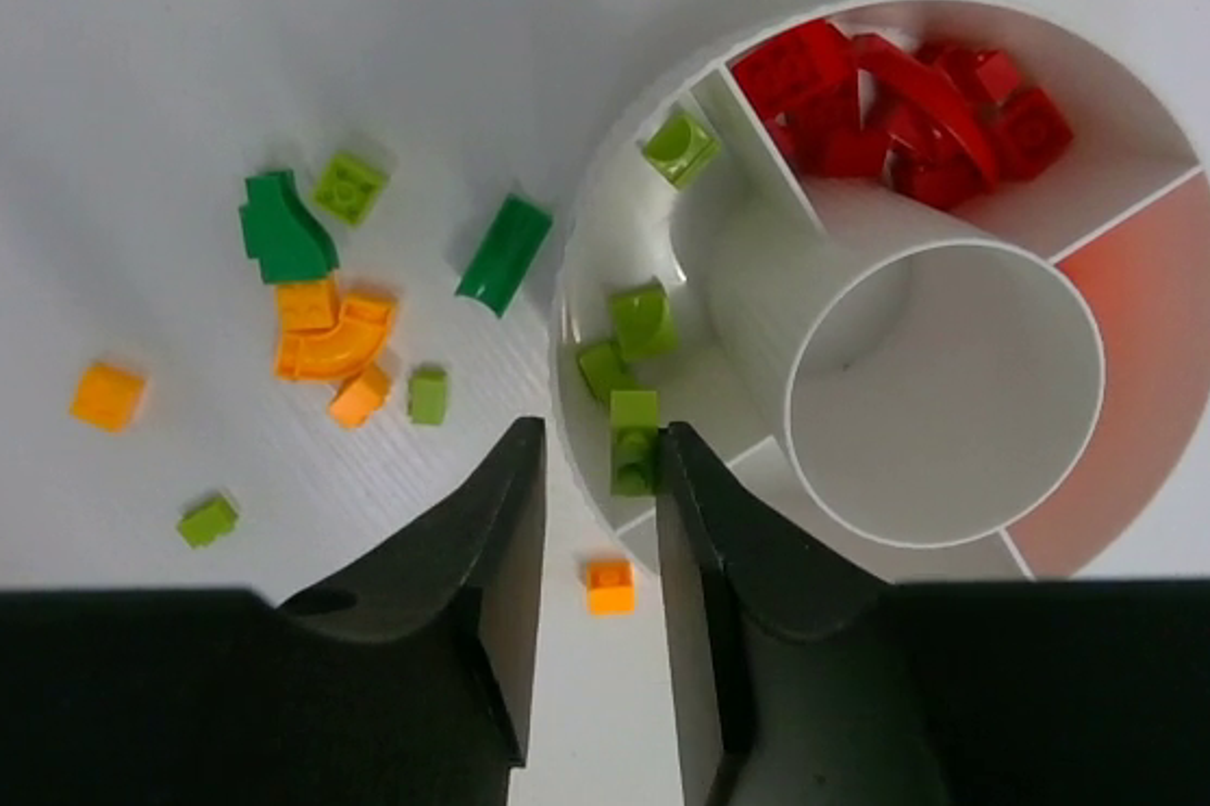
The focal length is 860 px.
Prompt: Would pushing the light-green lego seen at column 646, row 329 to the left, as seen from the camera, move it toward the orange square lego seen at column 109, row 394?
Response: yes

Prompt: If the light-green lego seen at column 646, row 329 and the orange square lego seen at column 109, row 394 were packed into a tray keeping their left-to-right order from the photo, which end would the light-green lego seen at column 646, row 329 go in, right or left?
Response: right

